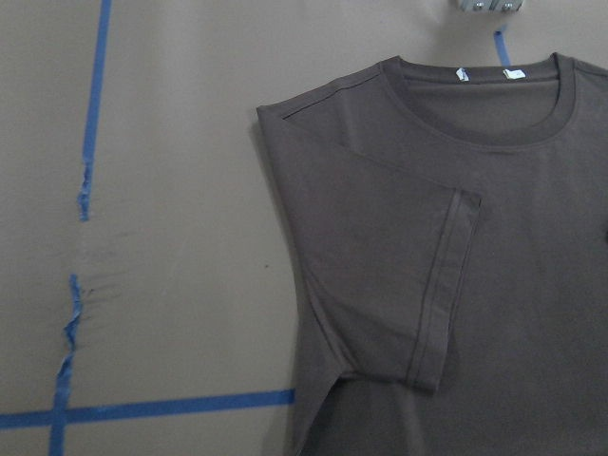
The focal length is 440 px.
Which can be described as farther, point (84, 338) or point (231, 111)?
point (231, 111)

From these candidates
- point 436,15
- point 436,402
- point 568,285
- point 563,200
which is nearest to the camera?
point 436,402

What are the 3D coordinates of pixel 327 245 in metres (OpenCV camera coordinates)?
(0.018, 0.012, 0.351)

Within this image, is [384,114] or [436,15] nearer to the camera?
[384,114]

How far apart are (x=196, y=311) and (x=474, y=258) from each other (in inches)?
8.72

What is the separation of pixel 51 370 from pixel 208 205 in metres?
0.161

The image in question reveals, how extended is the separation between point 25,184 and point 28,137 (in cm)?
4.7

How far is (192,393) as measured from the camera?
30.1 cm

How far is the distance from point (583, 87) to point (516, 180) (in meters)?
0.146

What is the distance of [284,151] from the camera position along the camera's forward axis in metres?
0.385

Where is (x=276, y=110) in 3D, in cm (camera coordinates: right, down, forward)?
(-2.5, -11.0, 40.4)

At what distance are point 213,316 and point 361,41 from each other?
31.1cm

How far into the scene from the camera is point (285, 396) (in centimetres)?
30.5

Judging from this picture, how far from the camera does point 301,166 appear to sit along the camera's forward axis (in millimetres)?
381

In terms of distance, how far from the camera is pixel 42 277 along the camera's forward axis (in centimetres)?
32.7

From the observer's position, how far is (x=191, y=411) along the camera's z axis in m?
0.296

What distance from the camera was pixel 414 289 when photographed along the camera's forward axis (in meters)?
0.341

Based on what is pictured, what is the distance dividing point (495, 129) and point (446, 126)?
4.7 centimetres

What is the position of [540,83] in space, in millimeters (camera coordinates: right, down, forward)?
(236, -148, 441)

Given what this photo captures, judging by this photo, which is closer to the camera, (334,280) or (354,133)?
(334,280)

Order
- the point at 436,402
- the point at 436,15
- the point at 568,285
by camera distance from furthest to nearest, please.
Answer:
1. the point at 436,15
2. the point at 568,285
3. the point at 436,402

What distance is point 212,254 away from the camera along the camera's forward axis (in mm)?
344

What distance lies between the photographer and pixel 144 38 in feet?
1.415
